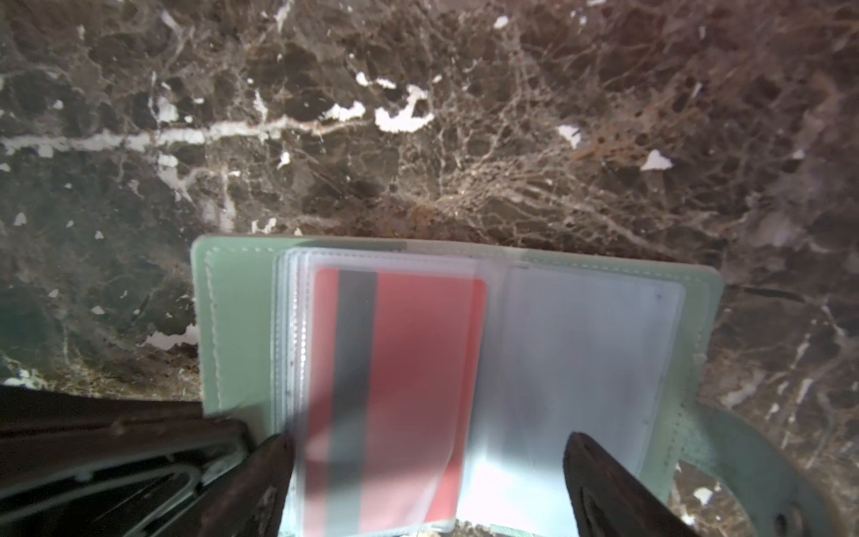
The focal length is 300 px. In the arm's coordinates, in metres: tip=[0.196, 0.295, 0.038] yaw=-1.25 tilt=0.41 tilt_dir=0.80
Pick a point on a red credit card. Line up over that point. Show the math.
Red credit card: pixel (404, 485)
Where the gripper would land: (425, 441)
Gap right in the image ≈ -0.007 m
Gap up in the image ≈ -0.015 m
Image right, in the arm's axes = (cos(yaw), sin(yaw)) = (cos(-1.25), sin(-1.25)) = (0.315, -0.949)
Image up, in the arm's axes = (-sin(yaw), cos(yaw)) = (0.949, 0.315)
Move = gap right × image right + gap up × image up = -0.007 × (0.315, -0.949) + (-0.015) × (0.949, 0.315) = (-0.016, 0.002) m
New position = tip + move = (0.196, 0.295) + (-0.016, 0.002) = (0.180, 0.297) m
Length of the move = √((-0.016)² + 0.002²) = 0.016 m
Lined up to begin with (within 0.02 m)? 0.016 < 0.02, so yes
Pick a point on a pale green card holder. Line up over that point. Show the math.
Pale green card holder: pixel (702, 435)
Where the gripper would land: (425, 441)
Gap right in the image ≈ 0.091 m
Gap up in the image ≈ 0.001 m
Image right, in the arm's axes = (cos(yaw), sin(yaw)) = (cos(-1.25), sin(-1.25)) = (0.315, -0.949)
Image up, in the arm's axes = (-sin(yaw), cos(yaw)) = (0.949, 0.315)
Move = gap right × image right + gap up × image up = 0.091 × (0.315, -0.949) + 0.001 × (0.949, 0.315) = (0.030, -0.086) m
New position = tip + move = (0.196, 0.295) + (0.030, -0.086) = (0.226, 0.209) m
Length of the move = √(0.030² + (-0.086)²) = 0.091 m
Lined up to begin with (within 0.02 m)? 0.091 ≥ 0.02, so no
